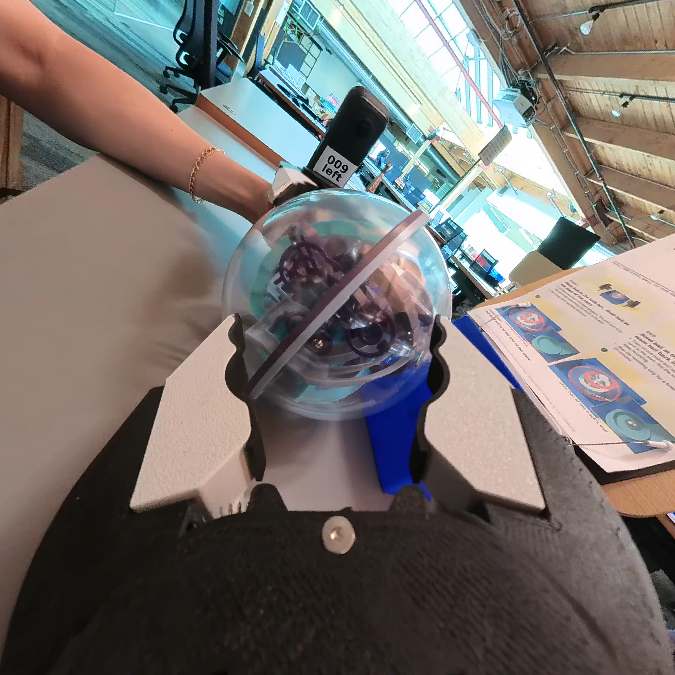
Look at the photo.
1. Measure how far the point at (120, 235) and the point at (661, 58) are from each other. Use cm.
Around 538.9 cm.
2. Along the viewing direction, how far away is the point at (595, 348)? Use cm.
Around 38.1 cm.
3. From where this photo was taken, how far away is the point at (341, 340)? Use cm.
Around 13.8 cm.
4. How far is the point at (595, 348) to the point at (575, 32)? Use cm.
Around 579.9 cm.
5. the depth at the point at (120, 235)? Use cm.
Around 23.8 cm.
